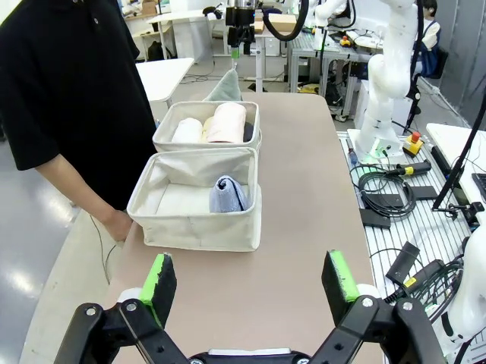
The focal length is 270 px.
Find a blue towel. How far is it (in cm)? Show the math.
Position in the image: (228, 194)
Opposite edges: (230, 177), (230, 211)
Apparent size = 211 - 177 = 34 px
True size: about 6.6 cm
Distance from the camera = focal length * true size / apparent size = 270 * 6.6 / 34 = 52.4 cm
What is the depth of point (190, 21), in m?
3.293
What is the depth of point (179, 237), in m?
0.595
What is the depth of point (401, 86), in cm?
79.7
